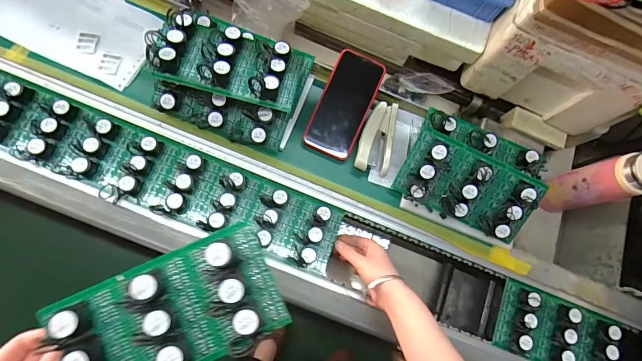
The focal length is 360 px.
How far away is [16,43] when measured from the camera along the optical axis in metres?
0.530

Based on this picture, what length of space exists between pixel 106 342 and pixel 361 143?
40.1 centimetres

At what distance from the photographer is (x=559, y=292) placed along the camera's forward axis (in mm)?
584

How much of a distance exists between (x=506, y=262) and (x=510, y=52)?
32.9 cm

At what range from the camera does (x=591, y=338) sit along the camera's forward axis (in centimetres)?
56.7

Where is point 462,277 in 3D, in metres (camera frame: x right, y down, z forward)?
(0.262, 0.179, 0.668)

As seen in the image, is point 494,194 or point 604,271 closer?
point 494,194

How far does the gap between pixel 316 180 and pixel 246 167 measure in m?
0.109

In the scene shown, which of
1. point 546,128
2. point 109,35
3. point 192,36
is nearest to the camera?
point 192,36

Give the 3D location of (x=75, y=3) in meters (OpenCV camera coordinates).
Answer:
(-0.381, -0.274, 0.560)

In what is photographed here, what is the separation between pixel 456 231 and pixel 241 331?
38.1cm

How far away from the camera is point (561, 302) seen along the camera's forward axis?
581 mm

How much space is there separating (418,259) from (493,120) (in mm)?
307

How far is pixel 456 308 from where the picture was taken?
25.94 inches

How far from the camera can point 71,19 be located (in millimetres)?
557

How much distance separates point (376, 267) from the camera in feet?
1.590

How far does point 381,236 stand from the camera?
648mm

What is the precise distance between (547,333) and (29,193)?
79.5cm

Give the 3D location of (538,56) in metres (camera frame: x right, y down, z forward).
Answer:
(0.334, -0.190, 0.554)

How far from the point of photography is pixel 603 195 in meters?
0.594

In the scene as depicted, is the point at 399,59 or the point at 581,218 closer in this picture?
the point at 399,59

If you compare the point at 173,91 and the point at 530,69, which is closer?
the point at 173,91

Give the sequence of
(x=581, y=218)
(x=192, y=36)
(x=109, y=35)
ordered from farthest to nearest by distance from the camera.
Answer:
(x=581, y=218), (x=109, y=35), (x=192, y=36)
